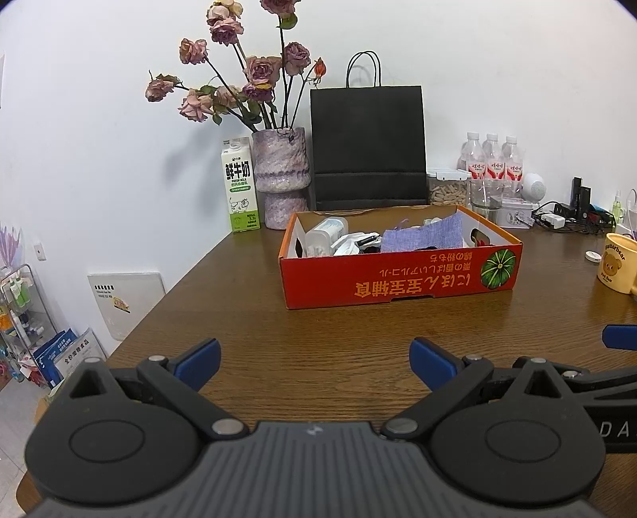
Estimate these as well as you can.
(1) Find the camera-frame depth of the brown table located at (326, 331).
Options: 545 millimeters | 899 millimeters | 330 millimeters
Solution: 330 millimeters
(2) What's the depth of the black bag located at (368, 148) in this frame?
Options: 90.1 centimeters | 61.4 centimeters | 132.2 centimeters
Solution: 61.4 centimeters
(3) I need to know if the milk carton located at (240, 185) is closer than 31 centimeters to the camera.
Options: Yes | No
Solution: No
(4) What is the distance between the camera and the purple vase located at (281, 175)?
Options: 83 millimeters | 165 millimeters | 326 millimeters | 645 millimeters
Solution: 645 millimeters
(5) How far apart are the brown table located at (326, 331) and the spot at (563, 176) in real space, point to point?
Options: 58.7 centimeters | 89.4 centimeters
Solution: 89.4 centimeters
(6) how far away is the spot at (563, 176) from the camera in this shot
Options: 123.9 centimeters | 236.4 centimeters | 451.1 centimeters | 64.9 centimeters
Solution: 64.9 centimeters
